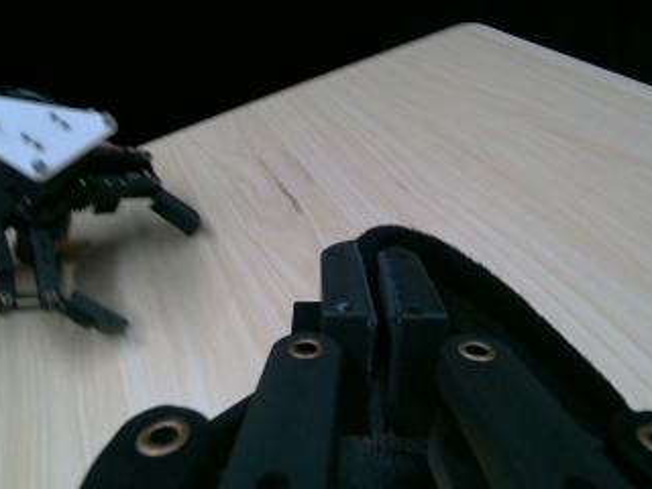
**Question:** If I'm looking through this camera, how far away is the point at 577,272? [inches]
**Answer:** 10.9

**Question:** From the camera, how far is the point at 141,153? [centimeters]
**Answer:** 33.8

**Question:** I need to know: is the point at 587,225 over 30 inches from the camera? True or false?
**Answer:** false

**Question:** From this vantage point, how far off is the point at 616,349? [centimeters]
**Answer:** 23.8

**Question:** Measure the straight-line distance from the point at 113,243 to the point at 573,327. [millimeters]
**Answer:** 339

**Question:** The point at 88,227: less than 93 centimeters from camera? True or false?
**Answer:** true

